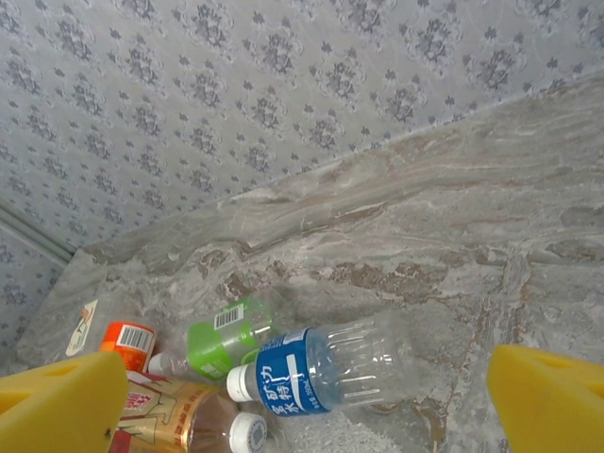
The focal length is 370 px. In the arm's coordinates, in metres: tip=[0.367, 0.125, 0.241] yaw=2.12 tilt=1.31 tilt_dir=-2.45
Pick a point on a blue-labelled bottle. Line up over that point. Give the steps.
Blue-labelled bottle: pixel (311, 370)
Where the gripper would land: below the picture
Gap right in the picture ≈ -0.080 m
Gap up in the picture ≈ 0.088 m
Picture right, in the arm's axes = (cos(yaw), sin(yaw)) = (cos(2.12), sin(2.12)) = (-0.522, 0.853)
Picture up, in the arm's axes = (-sin(yaw), cos(yaw)) = (-0.853, -0.522)
Move = gap right * picture right + gap up * picture up = -0.080 * (-0.522, 0.853) + 0.088 * (-0.853, -0.522) = (-0.033, -0.114) m
Goal = tip + move = (0.367, 0.125) + (-0.033, -0.114) = (0.334, 0.011) m
Length of the move = sqrt((-0.033)^2 + (-0.114)^2) = 0.119 m
Lined up before moving (within 0.02 m)? 0.119 >= 0.02, so no
